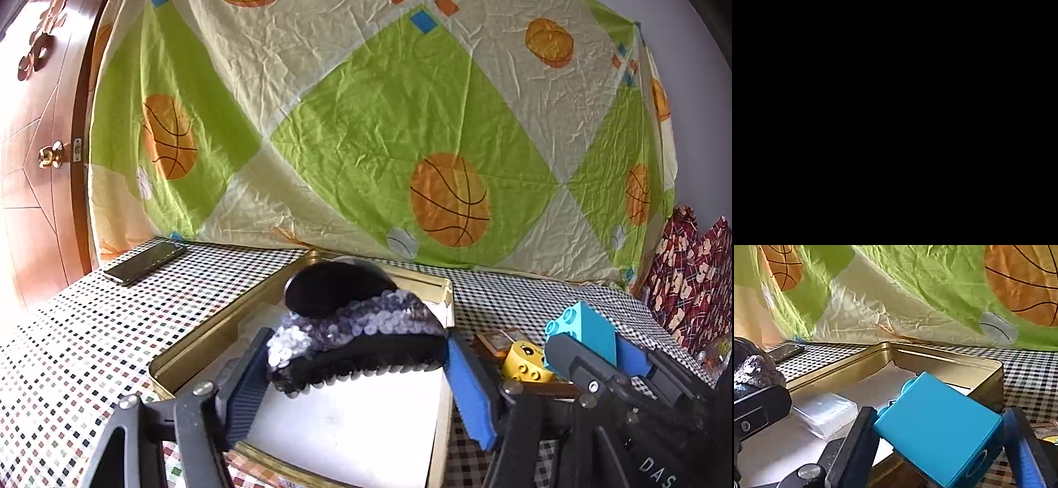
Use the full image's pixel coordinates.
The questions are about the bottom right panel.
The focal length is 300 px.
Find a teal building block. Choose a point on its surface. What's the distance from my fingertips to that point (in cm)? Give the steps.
Where the fingertips would meet: pixel (942, 419), depth ≈ 12.9 cm
Teal building block: pixel (939, 435), depth ≈ 10.0 cm
Forward = object depth - fingertip depth = 10.0 - 12.9 = -2.9 cm
Right of the fingertips ≈ -0.1 cm
Down from the fingertips ≈ -0.2 cm
Straight-line distance = sqrt(forward^2 + right^2 + down^2) = sqrt((-2.9)^2 + (-0.1)^2 + (-0.2)^2) = 2.9 cm
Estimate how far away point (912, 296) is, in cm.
51.4
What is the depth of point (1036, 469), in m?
0.078
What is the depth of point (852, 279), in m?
0.541
